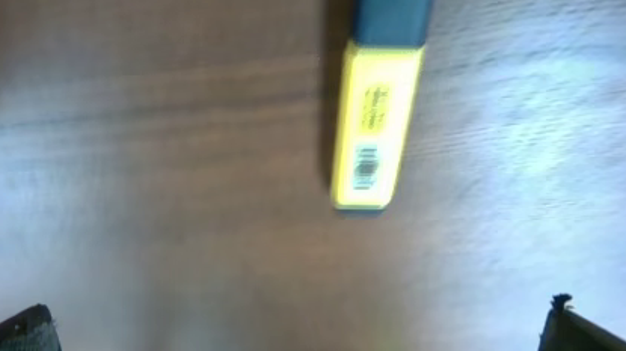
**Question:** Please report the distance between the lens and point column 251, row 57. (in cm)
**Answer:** 17.7

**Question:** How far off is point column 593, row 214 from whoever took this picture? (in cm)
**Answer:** 23.6

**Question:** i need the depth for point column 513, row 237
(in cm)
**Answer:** 24.7

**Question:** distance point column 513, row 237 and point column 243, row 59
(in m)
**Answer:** 0.160

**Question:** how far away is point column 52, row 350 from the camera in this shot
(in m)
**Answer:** 0.095

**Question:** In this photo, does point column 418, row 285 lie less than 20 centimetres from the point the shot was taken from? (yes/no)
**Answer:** no

